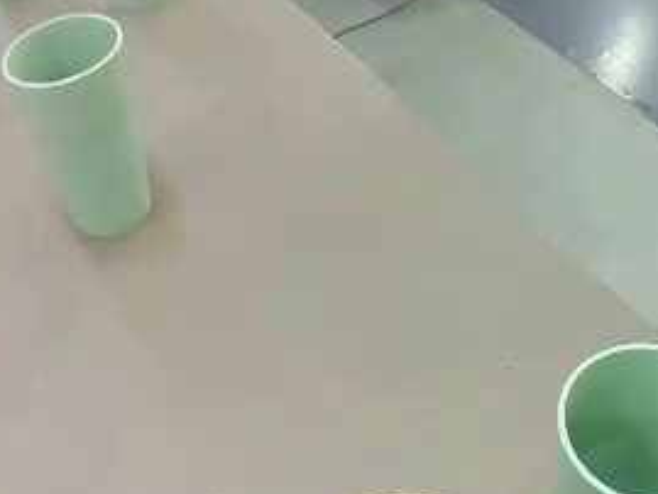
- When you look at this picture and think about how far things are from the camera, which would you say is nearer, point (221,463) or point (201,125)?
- point (221,463)
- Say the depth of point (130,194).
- 68.4 centimetres
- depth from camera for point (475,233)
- 67.6 centimetres
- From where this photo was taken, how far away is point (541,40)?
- 241.4 centimetres
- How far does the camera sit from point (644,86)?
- 225.3 centimetres
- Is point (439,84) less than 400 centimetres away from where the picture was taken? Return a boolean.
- true
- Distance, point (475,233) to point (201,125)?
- 27.3 centimetres
